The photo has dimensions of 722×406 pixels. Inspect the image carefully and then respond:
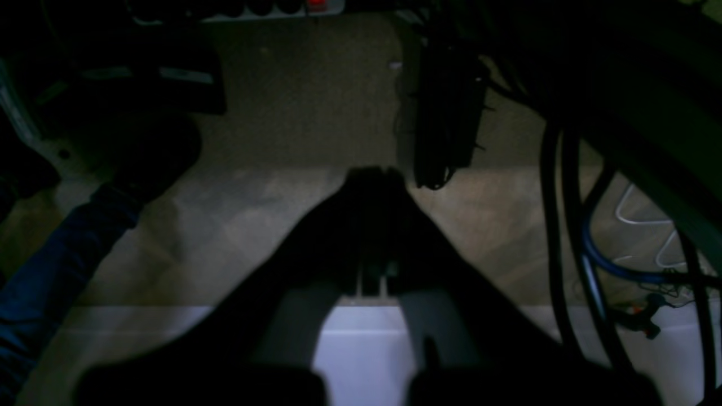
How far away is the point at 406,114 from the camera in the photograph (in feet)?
2.18

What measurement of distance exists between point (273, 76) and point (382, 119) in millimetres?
240

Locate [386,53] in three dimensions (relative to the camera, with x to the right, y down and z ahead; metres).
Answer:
(0.037, -0.292, 0.586)

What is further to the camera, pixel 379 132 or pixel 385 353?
pixel 385 353

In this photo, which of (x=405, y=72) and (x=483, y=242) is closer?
(x=405, y=72)

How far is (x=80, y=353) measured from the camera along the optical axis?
3.374 feet

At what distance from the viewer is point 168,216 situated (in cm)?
86.2

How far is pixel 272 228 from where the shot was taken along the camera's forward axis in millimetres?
886

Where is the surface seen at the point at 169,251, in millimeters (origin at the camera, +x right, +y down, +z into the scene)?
(-617, 141, 952)

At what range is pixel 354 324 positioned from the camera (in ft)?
3.72

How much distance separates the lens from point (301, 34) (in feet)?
1.85

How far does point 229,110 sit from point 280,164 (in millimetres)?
162

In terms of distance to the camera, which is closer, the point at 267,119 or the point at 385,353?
the point at 267,119

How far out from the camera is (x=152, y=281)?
1052 millimetres

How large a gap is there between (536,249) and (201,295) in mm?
1148

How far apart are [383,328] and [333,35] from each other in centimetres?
96.6

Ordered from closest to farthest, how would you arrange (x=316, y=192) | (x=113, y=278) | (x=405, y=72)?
1. (x=405, y=72)
2. (x=316, y=192)
3. (x=113, y=278)

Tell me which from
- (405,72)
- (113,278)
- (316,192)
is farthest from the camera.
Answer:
(113,278)

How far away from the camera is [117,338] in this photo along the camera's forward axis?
1.07 meters

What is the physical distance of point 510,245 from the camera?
933 mm

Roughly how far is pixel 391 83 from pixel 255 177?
404 millimetres

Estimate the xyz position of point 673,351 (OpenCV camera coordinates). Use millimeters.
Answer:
(1172, 555, 1147)

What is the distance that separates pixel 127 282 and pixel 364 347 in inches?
33.89
